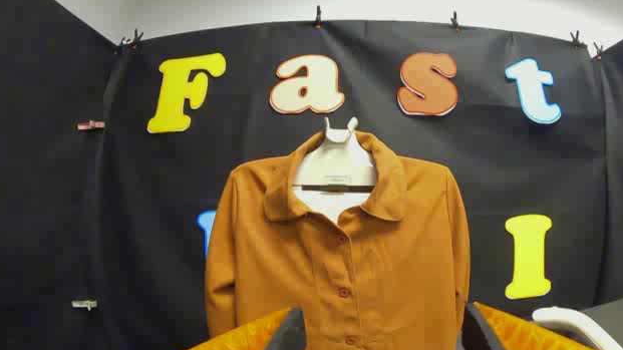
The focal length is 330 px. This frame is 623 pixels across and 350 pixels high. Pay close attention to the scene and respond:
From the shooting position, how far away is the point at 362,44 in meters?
1.003

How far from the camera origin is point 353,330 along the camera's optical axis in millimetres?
442

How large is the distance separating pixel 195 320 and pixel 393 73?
1.073 metres

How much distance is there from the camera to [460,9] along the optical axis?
109.8 cm

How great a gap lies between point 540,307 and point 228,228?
98.6 centimetres

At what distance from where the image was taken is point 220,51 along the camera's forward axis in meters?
1.033

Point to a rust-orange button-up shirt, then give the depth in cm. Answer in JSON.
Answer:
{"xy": [346, 289], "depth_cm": 46.3}

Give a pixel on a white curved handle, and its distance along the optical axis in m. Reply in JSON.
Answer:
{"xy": [581, 321], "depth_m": 0.363}

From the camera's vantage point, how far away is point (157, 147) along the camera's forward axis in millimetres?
968

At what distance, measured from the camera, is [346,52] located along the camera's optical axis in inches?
39.61

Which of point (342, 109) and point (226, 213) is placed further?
point (342, 109)

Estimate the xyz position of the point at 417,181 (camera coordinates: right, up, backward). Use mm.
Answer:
(169, -11, -506)

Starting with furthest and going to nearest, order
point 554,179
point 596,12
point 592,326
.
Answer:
point 596,12
point 554,179
point 592,326

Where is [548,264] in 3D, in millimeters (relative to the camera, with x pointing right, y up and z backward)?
(738, -340, -814)

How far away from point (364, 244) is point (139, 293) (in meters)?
0.817

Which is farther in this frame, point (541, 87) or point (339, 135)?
point (541, 87)

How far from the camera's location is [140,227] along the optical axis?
92.4 centimetres

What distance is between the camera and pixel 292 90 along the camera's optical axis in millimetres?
978

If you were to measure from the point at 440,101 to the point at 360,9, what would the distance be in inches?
20.47
